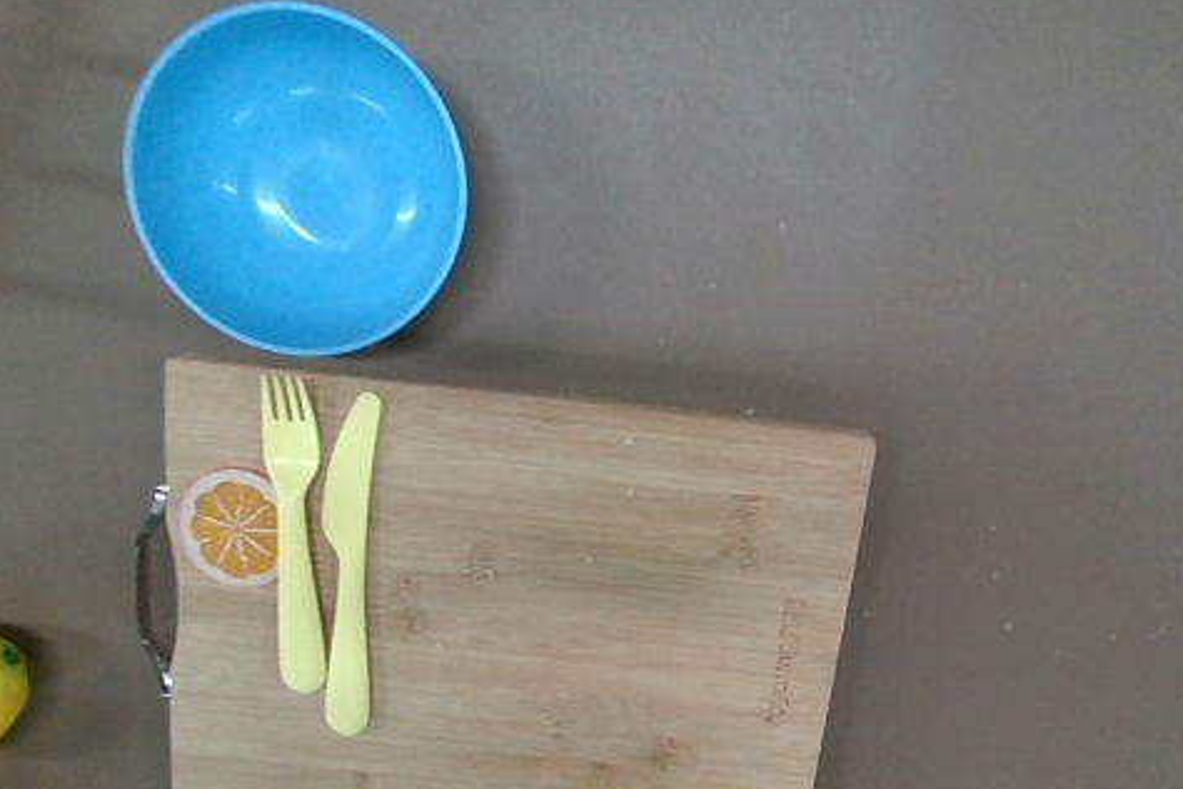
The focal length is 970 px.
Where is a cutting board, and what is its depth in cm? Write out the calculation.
Location: (612, 585)
Endpoints: (178, 583), (836, 653)
Span in the image = sqrt((836 - 178)^2 + (653 - 583)^2) = 662 px
Actual span ≈ 32.1 cm
Depth = focal length * actual span / span in the image = 970 * 32.1 / 662 = 47.0 cm
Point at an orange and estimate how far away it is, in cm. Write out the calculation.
Location: (228, 510)
Endpoints: (228, 468), (228, 583)
Span in the image = 583 - 468 = 115 px
Actual span ≈ 5.6 cm
Depth = focal length * actual span / span in the image = 970 * 5.6 / 115 = 47.2 cm
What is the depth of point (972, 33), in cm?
41.6
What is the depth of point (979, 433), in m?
0.463
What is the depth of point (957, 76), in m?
0.420
